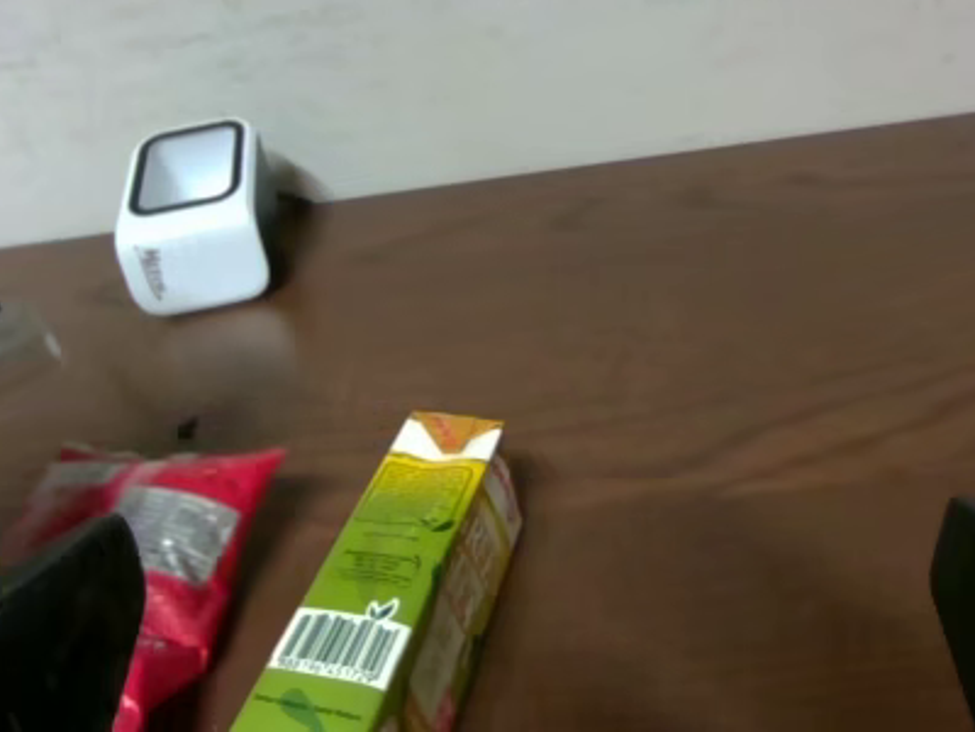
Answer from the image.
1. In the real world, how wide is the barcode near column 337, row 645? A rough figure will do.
2 cm
